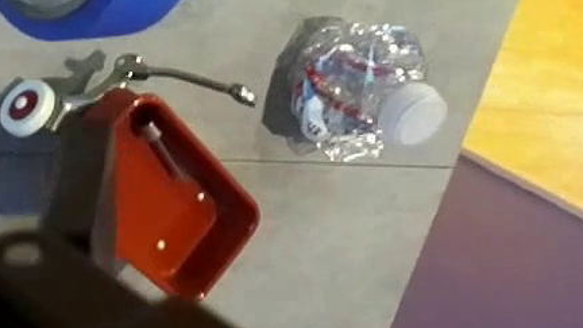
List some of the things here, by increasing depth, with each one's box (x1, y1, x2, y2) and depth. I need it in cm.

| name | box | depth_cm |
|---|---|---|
| red plastic tray | [85, 89, 259, 298] | 39.6 |
| clear plastic bottle | [290, 22, 448, 162] | 43.3 |

